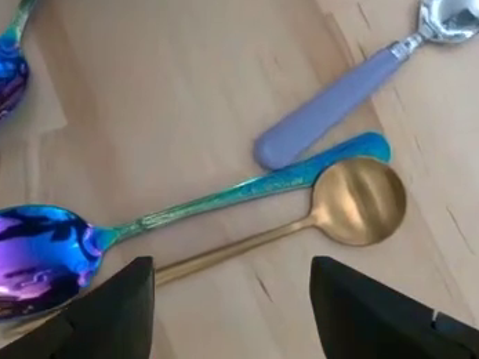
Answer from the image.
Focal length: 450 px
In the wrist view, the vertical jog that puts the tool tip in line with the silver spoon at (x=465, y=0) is 6.9cm up.
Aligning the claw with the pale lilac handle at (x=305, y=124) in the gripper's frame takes 3.9cm to the right and 1.3cm up.
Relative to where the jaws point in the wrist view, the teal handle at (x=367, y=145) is 0.3cm up.
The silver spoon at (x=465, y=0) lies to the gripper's right.
